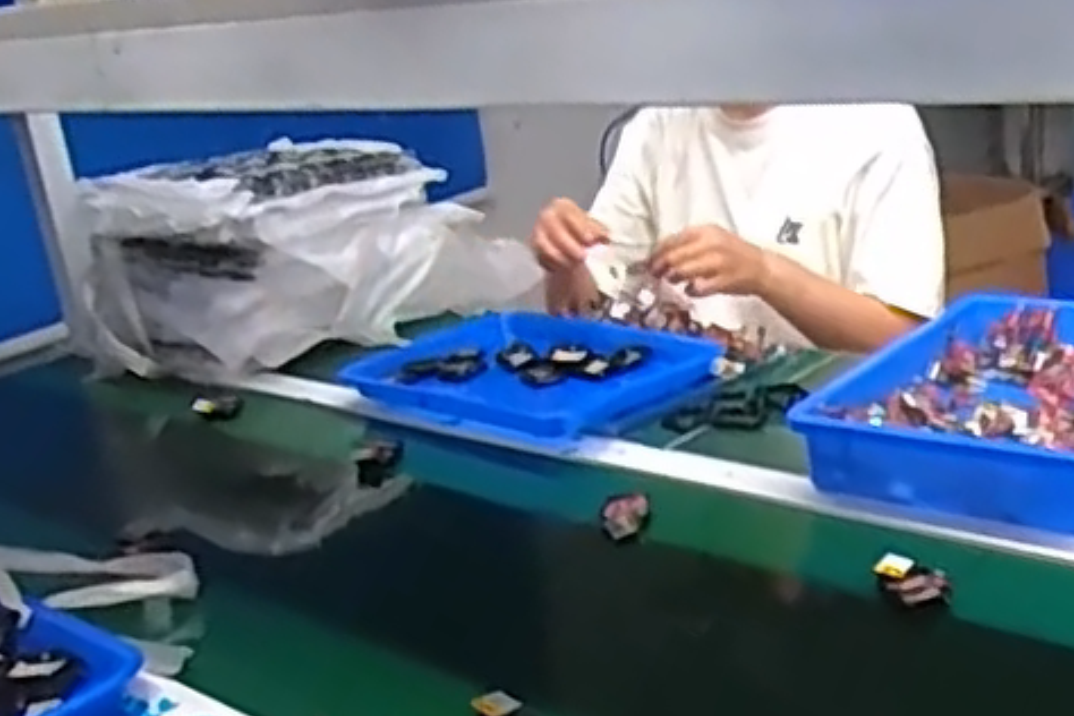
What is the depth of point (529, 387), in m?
1.29
